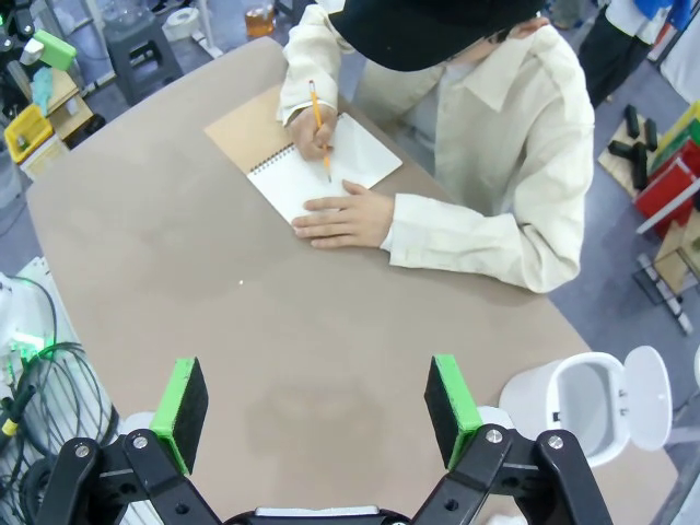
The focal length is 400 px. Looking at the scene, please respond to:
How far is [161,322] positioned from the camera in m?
0.52

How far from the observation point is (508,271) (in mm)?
528

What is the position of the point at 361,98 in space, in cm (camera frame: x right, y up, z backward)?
(2.2, 35.3, -75.8)

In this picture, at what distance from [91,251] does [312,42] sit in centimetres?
52.1

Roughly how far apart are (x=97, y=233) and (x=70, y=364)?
0.27 metres

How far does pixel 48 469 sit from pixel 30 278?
38.8cm

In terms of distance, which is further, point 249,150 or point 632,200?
point 632,200

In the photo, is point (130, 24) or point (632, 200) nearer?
point (130, 24)

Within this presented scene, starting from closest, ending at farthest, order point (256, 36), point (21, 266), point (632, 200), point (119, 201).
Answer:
point (119, 201) → point (21, 266) → point (632, 200) → point (256, 36)

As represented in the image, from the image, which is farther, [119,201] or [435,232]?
[119,201]

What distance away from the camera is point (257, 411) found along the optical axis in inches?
19.03

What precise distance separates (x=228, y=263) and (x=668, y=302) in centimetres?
200.8

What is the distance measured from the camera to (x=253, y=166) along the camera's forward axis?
2.005ft

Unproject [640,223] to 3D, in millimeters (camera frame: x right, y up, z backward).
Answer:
(1539, 260, -1712)

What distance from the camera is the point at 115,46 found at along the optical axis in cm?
141.1

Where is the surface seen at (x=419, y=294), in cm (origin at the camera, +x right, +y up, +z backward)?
(9.6, -3.1, -55.3)

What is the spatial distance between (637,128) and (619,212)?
673 millimetres

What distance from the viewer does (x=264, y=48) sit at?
720mm

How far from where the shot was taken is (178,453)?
0.10 meters

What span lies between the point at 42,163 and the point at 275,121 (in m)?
1.60

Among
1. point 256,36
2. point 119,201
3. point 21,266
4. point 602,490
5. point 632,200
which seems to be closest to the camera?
point 602,490

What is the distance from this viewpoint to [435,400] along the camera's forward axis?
13.6cm

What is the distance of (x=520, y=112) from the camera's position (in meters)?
0.49
